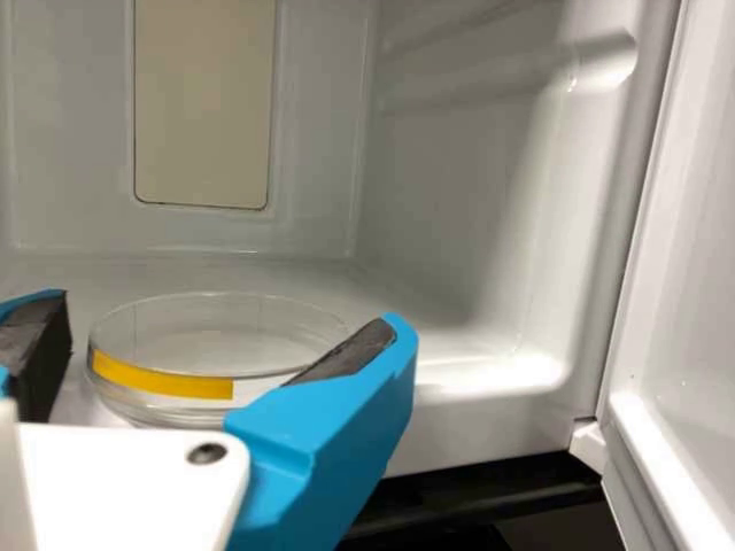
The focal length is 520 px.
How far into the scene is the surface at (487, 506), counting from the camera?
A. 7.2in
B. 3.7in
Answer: A
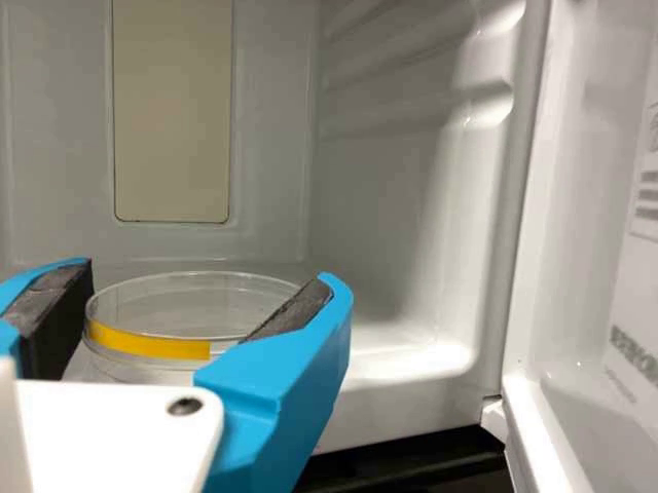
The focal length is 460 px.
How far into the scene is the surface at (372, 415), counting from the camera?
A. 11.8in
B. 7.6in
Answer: B
